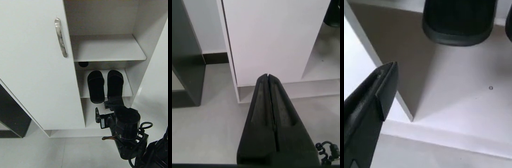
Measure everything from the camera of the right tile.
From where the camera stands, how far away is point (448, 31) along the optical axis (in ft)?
0.65

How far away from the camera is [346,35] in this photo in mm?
196

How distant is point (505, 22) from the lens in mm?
211

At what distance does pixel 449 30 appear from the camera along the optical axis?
19.7 cm

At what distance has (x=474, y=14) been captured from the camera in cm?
19.9

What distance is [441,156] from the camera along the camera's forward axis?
431 millimetres

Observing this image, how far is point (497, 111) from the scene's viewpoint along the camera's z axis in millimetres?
384

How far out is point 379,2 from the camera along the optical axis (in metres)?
0.23

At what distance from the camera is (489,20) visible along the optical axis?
0.645ft
